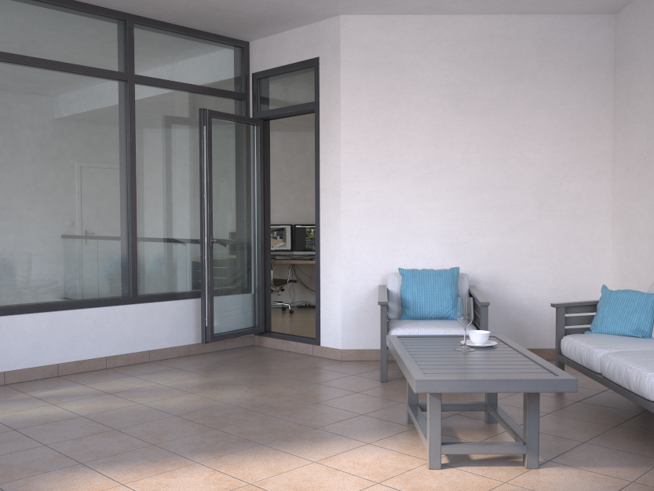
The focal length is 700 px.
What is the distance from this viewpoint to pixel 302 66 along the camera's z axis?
6.15 m

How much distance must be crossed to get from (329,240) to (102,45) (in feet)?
7.98

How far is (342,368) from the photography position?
221 inches

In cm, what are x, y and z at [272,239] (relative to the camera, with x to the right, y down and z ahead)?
(-82, -9, 1056)

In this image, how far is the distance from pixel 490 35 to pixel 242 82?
231 cm

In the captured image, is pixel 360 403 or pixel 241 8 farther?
pixel 241 8

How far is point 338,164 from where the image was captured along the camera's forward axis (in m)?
5.88

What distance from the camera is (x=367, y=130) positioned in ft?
19.2

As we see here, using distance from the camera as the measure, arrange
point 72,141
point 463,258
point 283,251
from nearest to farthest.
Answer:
point 72,141 < point 463,258 < point 283,251

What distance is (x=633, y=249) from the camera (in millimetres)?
5506

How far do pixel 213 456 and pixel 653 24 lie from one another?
4365 mm

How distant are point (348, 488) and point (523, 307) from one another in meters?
3.33

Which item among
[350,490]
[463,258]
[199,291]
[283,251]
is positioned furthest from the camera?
[283,251]

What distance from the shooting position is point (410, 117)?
585 cm

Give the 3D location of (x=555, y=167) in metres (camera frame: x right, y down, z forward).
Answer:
(1.92, -0.65, 5.88)

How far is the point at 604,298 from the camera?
4.75m

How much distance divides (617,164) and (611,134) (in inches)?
10.7

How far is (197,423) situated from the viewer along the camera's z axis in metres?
4.02

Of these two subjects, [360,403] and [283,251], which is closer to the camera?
[360,403]

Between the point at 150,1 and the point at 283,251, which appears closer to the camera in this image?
the point at 150,1

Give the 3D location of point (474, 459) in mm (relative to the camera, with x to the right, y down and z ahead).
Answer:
(722, 1045, 3395)

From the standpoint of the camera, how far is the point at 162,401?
179 inches

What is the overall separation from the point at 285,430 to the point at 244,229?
9.32 ft
